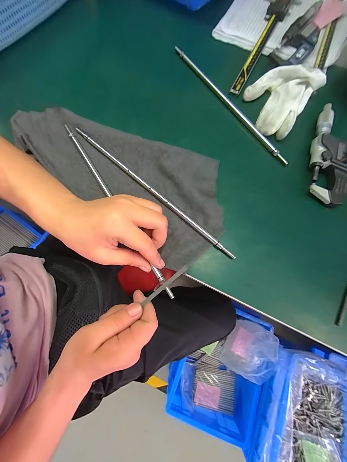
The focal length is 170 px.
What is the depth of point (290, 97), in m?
0.245
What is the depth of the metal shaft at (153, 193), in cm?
22.9
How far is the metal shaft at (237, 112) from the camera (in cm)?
26.7
